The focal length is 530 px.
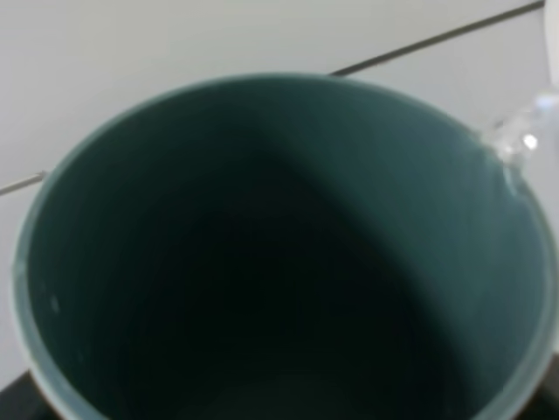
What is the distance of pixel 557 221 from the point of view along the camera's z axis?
371 millimetres

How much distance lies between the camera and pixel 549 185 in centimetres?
36.6

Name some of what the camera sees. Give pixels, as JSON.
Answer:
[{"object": "teal cup", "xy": [279, 263]}]
